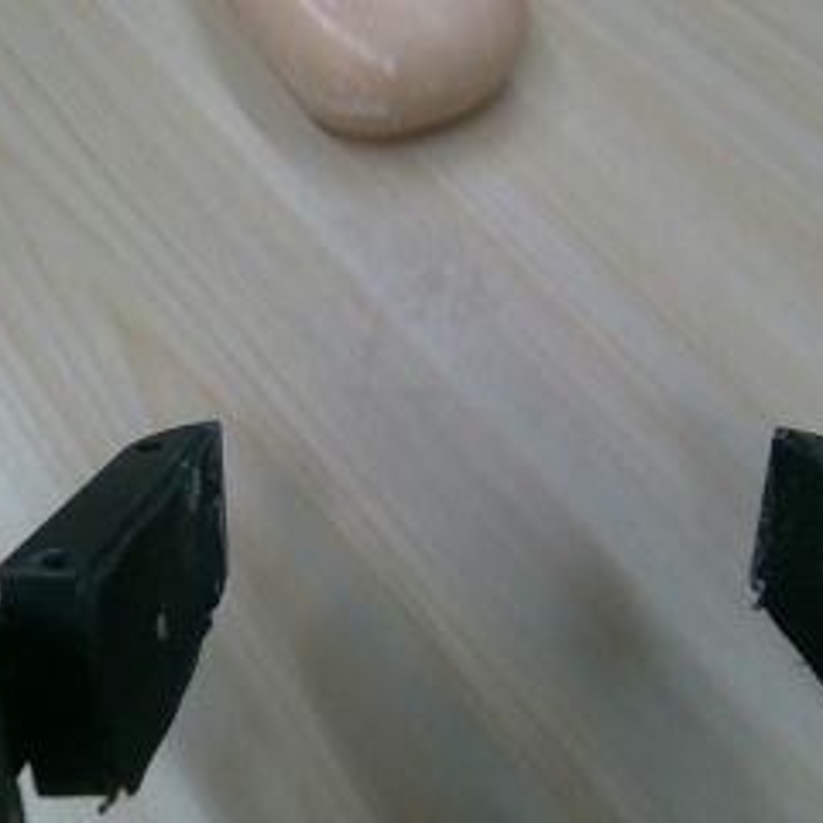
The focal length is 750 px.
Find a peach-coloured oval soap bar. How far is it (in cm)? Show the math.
Pixel: (389, 63)
Endpoints: (276, 68), (509, 68)
Apparent size = 509 - 276 = 233 px
Physical size ≈ 4.5 cm
Distance = focal length × physical size / apparent size = 750 × 4.5 / 233 = 14.5 cm
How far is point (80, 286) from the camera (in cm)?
13.9
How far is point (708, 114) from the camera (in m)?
0.161
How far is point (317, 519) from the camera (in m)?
0.127
